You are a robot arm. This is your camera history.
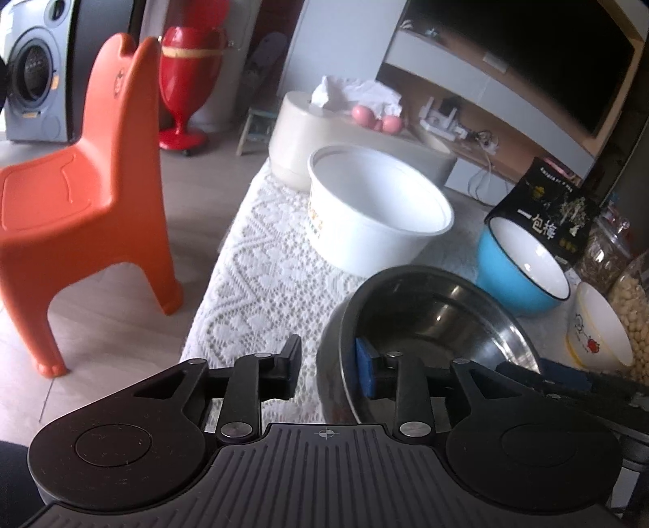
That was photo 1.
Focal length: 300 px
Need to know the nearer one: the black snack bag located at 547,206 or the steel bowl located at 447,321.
The steel bowl is closer to the camera.
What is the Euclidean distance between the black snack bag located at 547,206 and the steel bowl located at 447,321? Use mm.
Best guess: 385 mm.
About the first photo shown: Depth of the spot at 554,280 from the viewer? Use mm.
Roughly 310 mm from the viewpoint.
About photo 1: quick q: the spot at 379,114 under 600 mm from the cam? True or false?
True
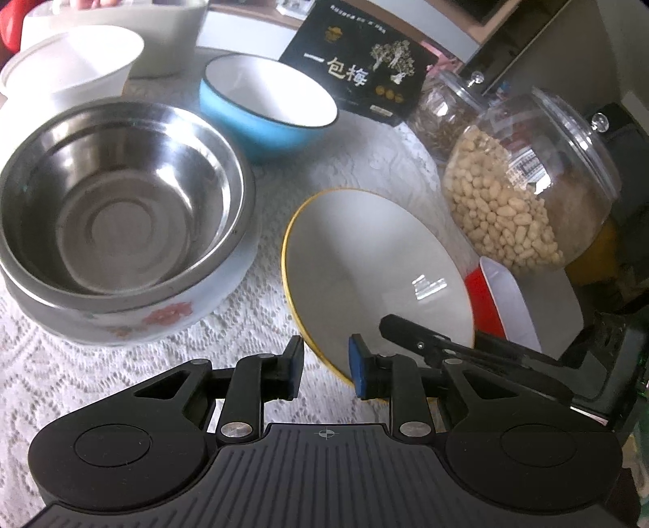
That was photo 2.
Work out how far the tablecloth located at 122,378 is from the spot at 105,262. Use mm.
Close to 76 mm.
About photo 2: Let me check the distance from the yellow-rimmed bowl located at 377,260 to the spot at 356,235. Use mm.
Just about 26 mm.
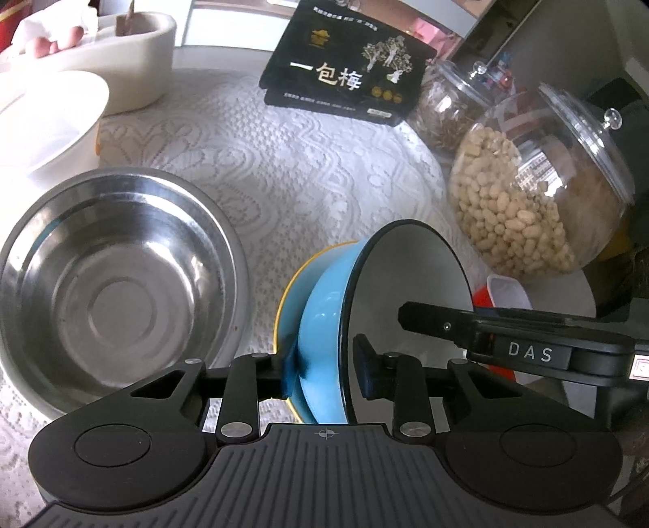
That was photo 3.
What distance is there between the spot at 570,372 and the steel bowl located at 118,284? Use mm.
It's about 271 mm.
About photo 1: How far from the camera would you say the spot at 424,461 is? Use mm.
It's 49 mm away.
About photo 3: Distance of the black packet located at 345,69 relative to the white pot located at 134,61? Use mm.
~277 mm
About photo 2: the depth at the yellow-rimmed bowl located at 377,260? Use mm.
Looks like 226 mm.
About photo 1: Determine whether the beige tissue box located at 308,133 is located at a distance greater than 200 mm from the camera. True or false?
True
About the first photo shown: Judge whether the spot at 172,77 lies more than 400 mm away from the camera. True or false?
True
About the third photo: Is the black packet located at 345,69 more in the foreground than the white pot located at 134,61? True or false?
False
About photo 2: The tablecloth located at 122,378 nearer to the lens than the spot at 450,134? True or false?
True
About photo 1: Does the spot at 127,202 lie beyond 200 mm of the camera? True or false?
True
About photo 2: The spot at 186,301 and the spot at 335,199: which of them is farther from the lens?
The spot at 335,199 is more distant.
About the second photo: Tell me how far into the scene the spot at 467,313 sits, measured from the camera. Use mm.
Depth: 198 mm.
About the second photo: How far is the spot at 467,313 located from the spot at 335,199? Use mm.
Roughly 122 mm in a straight line.
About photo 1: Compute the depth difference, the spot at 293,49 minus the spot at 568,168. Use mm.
-391 mm.
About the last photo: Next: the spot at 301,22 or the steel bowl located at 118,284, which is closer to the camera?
The steel bowl located at 118,284, by the look of it.
